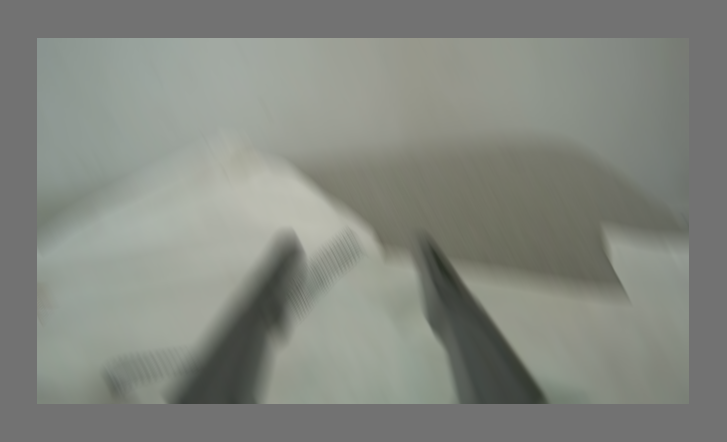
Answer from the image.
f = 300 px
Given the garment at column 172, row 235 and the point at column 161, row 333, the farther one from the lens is the garment at column 172, row 235.
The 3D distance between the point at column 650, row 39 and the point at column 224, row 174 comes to 62.8 centimeters.
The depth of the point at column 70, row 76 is 44.8 centimeters.
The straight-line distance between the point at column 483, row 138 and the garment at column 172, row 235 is 48.2 centimeters.
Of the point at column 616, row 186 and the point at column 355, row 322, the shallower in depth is the point at column 355, row 322.
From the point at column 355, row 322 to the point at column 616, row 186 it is 30.5 centimeters.
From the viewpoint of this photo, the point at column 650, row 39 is 41.6 centimeters away.
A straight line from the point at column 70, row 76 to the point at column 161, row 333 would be 52.2 centimeters long.
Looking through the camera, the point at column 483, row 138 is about 52.0 centimeters away.
